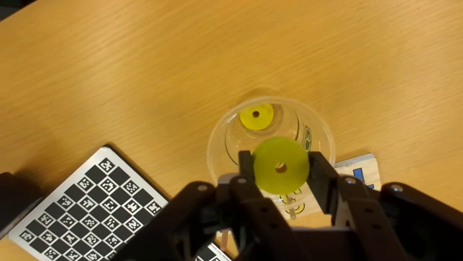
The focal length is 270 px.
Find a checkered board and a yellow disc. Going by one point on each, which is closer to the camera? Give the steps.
Checkered board: at (82, 224), depth: about 35.1 cm
Yellow disc: at (256, 116), depth: about 28.6 cm
Depths: 28.6 < 35.1
Closer: yellow disc
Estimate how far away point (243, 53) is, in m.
0.273
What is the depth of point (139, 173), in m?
0.331
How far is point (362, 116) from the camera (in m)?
0.293
